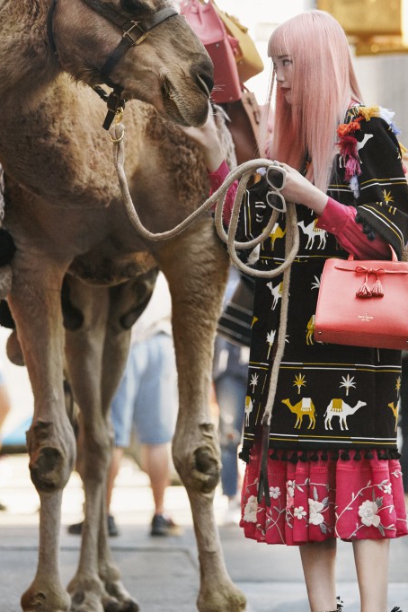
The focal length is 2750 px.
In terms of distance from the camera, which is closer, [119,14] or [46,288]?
[119,14]

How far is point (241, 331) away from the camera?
16.2m

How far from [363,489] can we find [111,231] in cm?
242

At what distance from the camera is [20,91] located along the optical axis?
909 centimetres

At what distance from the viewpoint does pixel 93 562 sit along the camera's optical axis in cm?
1132

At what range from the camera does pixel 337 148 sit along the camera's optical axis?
8.27 meters

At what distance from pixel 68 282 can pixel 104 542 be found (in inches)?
44.6

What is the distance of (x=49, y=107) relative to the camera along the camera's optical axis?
924 centimetres

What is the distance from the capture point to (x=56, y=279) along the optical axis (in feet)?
33.4

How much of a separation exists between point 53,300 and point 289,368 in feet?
6.43

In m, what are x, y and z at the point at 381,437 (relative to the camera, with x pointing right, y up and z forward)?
(0.53, -0.39, 8.23)

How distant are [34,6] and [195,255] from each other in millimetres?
1500

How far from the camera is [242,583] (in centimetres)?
1286

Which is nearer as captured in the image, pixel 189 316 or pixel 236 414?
pixel 189 316

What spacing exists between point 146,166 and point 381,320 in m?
2.51

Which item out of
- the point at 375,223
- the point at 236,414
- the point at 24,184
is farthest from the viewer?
the point at 236,414

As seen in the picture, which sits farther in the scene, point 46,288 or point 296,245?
point 46,288

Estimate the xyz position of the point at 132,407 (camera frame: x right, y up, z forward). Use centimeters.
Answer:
(-47, -67, 1809)

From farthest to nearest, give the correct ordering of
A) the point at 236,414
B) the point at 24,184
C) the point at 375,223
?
the point at 236,414 > the point at 24,184 > the point at 375,223

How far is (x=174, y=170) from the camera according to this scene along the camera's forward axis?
10.2 m

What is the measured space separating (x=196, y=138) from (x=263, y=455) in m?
1.26

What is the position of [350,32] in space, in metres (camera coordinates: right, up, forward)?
(1.06, 1.99, 20.01)

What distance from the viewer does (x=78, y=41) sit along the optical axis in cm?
873
